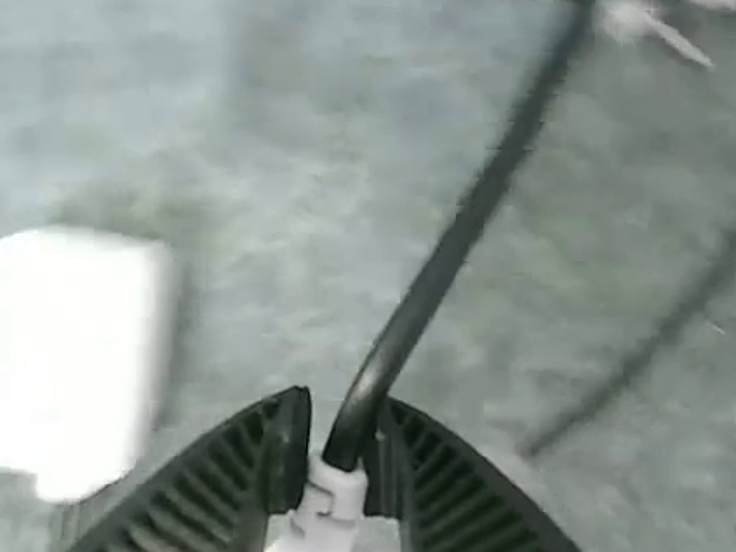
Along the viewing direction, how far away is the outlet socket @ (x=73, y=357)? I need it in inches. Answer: Estimated at 6.1 in.
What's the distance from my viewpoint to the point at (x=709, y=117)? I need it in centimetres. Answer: Its depth is about 16.4 cm.
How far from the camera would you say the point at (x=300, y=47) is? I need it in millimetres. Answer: I'd estimate 164 mm.
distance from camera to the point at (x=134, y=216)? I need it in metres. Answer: Depth: 0.171 m.
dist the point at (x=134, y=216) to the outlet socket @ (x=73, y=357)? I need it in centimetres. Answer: Somewhere around 3.4 cm.
